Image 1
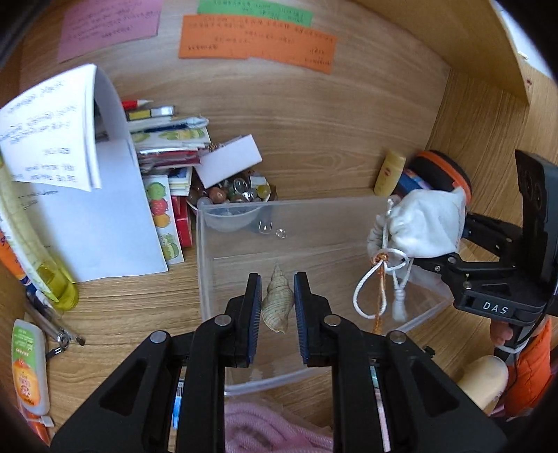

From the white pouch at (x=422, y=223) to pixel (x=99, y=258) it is 29.8 centimetres.
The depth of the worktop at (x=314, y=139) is 31.9 centimetres.
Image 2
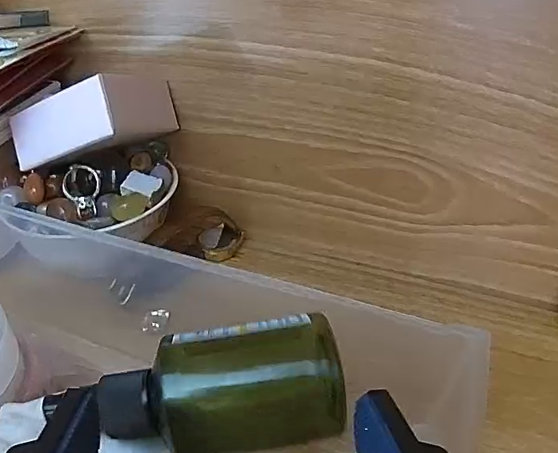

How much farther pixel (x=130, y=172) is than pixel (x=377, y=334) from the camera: 9.5 centimetres.
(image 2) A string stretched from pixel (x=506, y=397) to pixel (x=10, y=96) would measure 31.9 centimetres.
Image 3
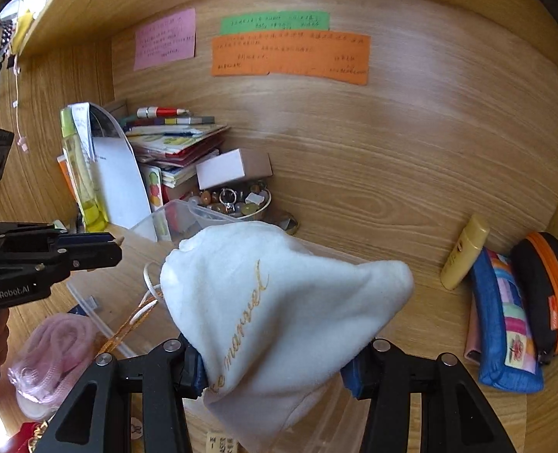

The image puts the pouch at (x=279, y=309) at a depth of 6.9 centimetres.
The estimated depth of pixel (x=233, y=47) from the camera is 24.8 centimetres.
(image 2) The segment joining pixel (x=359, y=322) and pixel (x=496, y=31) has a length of 17.2 centimetres.
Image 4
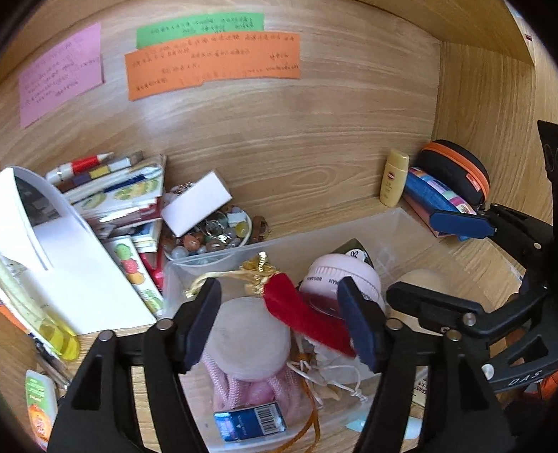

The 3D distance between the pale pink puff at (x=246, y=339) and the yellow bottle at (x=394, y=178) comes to 33.5 centimetres.
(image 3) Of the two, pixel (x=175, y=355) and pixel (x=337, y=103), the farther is pixel (x=337, y=103).
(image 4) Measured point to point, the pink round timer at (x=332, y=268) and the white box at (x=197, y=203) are 14.2 centimetres apart.
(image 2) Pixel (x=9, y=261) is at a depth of 24.8 centimetres.
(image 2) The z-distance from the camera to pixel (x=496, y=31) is 22.8 centimetres.
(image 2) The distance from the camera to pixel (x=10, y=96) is 23.8 centimetres.
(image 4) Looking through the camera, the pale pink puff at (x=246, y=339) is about 13.8 centimetres away.
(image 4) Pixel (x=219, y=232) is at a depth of 22.7 centimetres.
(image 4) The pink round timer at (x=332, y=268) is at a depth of 14.7 centimetres.
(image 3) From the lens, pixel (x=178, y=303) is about 8.0 centimetres away.
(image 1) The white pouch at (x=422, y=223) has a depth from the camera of 12.3 centimetres.
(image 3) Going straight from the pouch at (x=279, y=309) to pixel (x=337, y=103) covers 25.6 centimetres.
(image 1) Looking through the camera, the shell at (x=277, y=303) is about 10.9 centimetres away.
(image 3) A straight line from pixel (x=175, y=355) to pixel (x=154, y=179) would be 25.2 centimetres long.
